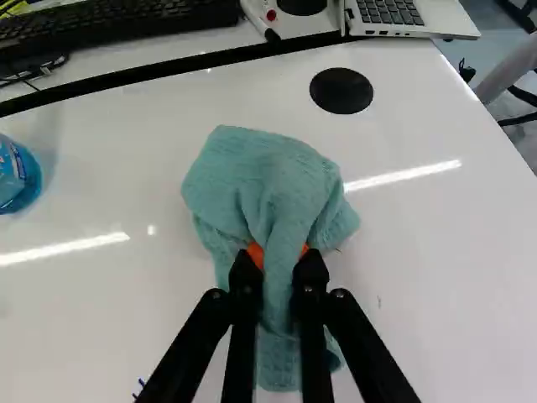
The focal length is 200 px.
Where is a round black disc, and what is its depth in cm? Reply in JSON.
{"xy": [340, 90], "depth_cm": 28.6}
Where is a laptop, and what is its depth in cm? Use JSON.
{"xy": [418, 18], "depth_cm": 31.7}
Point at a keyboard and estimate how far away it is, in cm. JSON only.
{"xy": [379, 12], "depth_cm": 32.3}
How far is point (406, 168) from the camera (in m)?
0.245
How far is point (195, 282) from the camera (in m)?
0.202
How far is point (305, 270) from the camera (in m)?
0.123
